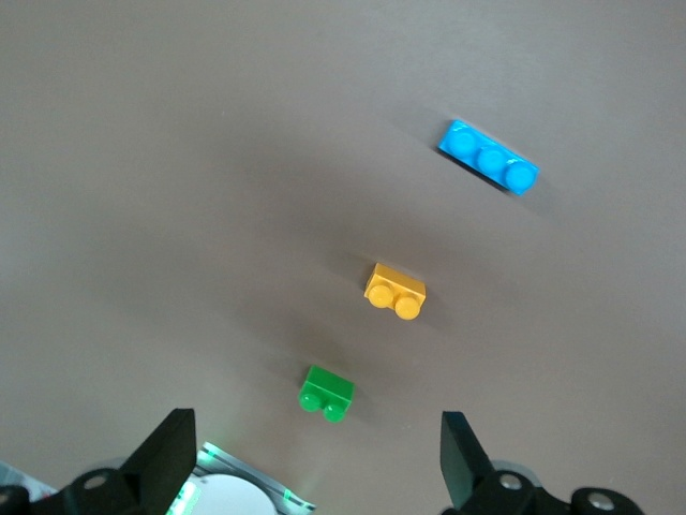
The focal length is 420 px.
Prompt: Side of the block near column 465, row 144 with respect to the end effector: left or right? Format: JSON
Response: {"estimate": "right"}

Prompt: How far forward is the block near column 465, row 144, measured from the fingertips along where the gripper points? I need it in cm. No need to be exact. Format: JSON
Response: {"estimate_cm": 24}

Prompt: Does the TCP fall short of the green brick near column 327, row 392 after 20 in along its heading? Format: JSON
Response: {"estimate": false}

